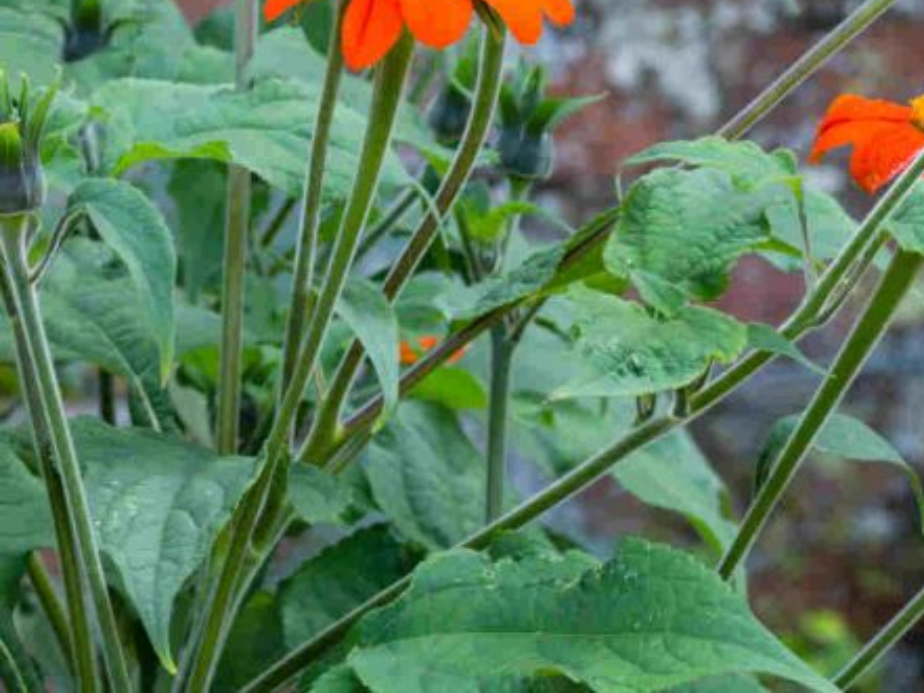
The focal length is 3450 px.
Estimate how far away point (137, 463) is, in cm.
78.8
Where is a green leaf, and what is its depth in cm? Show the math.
Location: (568, 627)
Edges: (359, 627), (816, 673)
Span in the image = sqrt((816 - 359)**2 + (673 - 627)**2) = 459 px
Physical span ~ 10.0 cm
Depth = focal length * physical span / span in the image = 3450 * 10.0 / 459 = 75.2 cm
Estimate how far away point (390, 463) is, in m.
0.902
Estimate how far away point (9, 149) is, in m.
0.730
